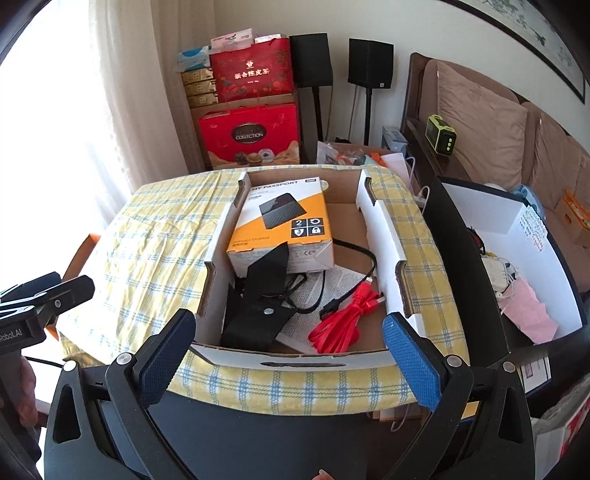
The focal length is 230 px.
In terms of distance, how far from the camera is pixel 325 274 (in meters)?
0.229

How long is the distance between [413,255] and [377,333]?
4.95 inches

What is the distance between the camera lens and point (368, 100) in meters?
0.817

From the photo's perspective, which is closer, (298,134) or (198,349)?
(198,349)

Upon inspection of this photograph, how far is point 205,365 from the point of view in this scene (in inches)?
7.38

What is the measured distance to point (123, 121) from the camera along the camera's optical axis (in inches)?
14.86

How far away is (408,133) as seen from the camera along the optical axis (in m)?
0.814

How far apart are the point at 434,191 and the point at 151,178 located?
0.695 meters

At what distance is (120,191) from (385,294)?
0.648 m

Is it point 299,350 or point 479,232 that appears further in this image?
point 479,232

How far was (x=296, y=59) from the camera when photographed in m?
0.605

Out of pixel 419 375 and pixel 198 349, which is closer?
pixel 419 375

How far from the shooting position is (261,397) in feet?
0.546

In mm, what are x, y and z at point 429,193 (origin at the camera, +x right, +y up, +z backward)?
(268, 100, -368)

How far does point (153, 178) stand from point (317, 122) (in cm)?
69.8

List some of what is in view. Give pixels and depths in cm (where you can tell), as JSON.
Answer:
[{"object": "yellow checked tablecloth", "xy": [155, 236], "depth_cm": 32.6}, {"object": "black pouch", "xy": [258, 307], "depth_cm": 19.7}, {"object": "orange hard-drive carton", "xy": [284, 229], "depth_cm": 22.3}, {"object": "bundled red cable", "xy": [343, 318]}, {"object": "black cable", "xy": [373, 258]}, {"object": "open cardboard box", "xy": [384, 236], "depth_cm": 22.5}]

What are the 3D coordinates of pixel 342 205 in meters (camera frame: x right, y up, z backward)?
(0.080, 0.061, -0.339)

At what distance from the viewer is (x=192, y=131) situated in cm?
71.7
